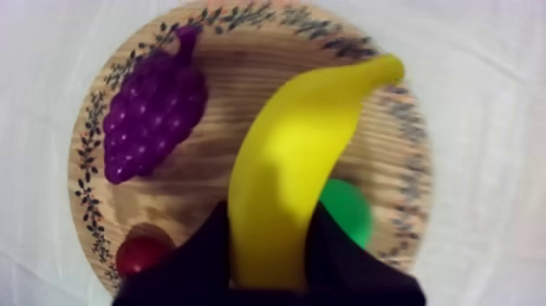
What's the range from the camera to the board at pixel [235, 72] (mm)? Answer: 231 millimetres
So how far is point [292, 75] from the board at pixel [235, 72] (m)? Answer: 0.043 metres
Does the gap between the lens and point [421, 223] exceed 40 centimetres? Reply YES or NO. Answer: NO
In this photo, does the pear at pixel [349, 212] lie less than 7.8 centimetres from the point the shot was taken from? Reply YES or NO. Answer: NO
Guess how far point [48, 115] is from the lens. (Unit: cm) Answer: 23.6 centimetres
